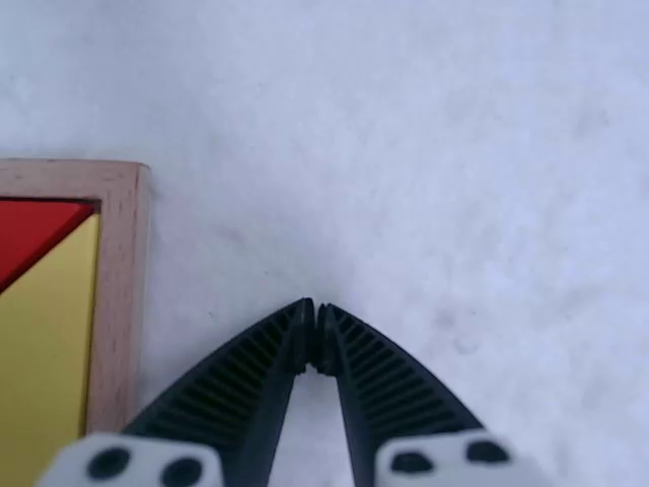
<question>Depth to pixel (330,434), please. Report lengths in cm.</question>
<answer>Depth: 12.2 centimeters.</answer>
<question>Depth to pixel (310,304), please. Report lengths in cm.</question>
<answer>Depth: 12.0 centimeters.</answer>
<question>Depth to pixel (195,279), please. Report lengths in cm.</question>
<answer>Depth: 12.3 centimeters.</answer>
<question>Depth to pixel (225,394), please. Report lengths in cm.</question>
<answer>Depth: 9.3 centimeters.</answer>
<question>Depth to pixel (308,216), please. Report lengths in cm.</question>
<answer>Depth: 12.5 centimeters.</answer>
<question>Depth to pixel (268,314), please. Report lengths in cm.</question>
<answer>Depth: 12.3 centimeters.</answer>
